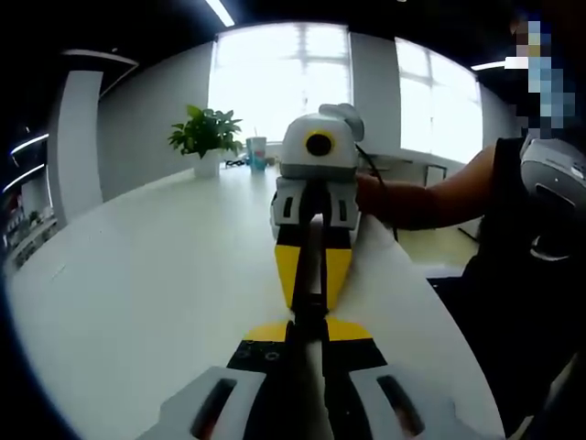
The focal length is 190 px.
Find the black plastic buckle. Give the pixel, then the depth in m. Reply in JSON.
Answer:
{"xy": [309, 310], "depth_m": 0.138}

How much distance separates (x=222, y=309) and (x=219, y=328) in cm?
2.0

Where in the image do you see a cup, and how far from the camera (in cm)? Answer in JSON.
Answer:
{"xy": [257, 153], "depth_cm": 73.1}

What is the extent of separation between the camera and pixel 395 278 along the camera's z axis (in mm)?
174

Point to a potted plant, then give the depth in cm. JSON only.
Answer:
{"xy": [206, 137], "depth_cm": 68.7}

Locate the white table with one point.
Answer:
(137,293)

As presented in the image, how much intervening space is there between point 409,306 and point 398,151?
253.3 centimetres

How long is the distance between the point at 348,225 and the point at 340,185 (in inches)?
1.81

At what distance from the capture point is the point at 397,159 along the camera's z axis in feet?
7.025

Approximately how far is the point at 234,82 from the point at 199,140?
6.054 feet

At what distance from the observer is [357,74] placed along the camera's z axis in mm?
1698

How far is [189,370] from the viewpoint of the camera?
87mm

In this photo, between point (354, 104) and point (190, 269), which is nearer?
point (190, 269)

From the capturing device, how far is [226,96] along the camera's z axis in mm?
1830

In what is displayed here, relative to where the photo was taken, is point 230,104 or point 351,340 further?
point 230,104

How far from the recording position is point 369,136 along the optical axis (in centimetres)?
203.7

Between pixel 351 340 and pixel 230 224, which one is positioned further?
pixel 230 224

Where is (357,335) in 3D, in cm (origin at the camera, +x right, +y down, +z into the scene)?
(2.8, 5.3, 8.7)

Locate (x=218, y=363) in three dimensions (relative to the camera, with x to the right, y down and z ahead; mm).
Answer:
(-55, 86, 97)

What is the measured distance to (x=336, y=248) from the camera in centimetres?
15.8

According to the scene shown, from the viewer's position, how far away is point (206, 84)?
1662mm
